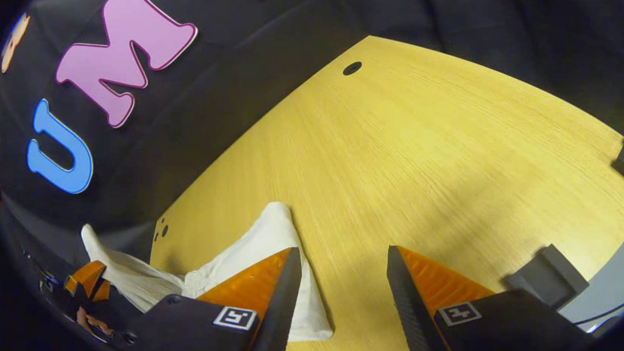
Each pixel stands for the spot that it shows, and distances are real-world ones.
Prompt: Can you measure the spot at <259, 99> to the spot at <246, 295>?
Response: Just about 25.4 in.

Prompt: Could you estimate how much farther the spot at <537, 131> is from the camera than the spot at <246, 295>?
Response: Close to 3.2 in.

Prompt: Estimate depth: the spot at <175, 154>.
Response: Approximately 26.4 in.

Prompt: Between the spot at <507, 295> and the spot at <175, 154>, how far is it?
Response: Roughly 31.6 in.

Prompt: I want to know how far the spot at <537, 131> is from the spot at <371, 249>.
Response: It comes to 9.9 in.

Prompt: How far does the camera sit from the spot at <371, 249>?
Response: That's 10.3 in.

